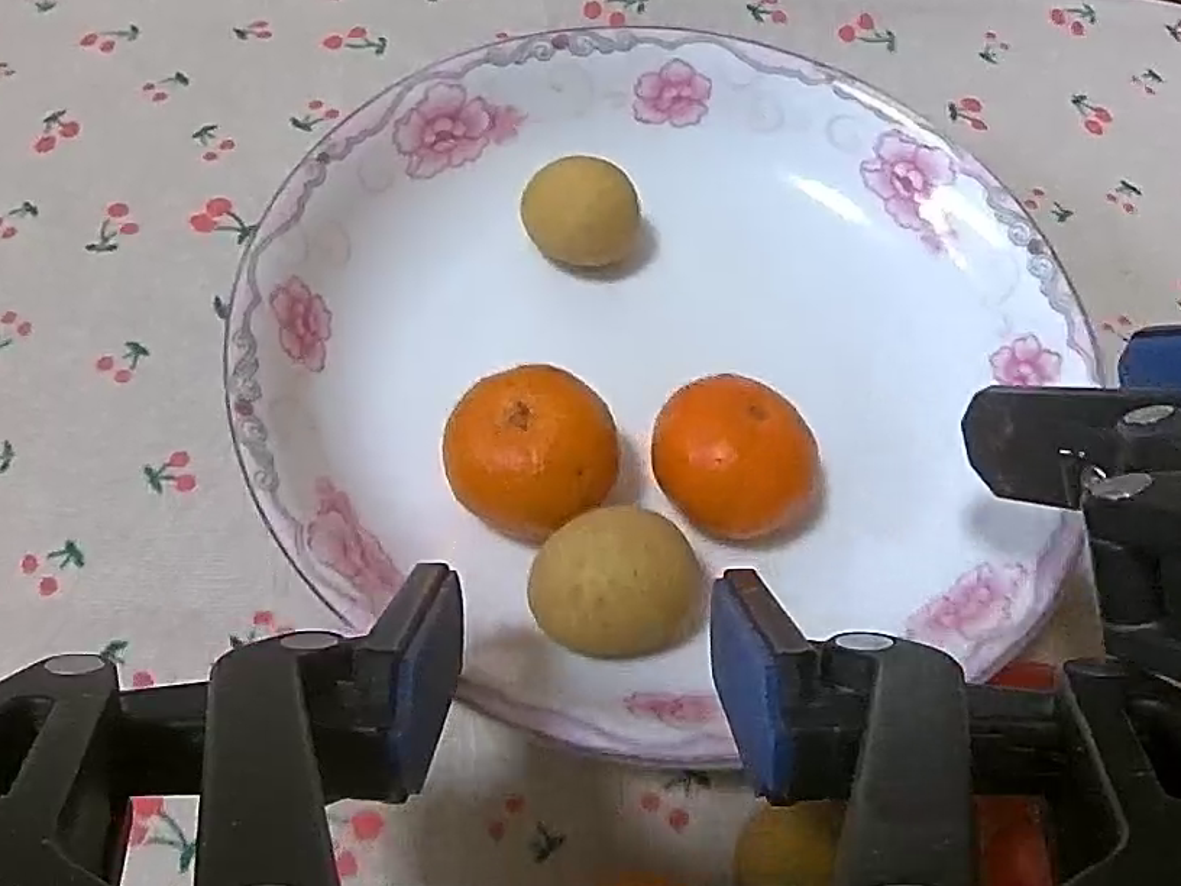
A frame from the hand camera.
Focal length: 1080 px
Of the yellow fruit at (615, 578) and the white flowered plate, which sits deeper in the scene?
The white flowered plate.
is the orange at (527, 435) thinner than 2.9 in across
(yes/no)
Yes.
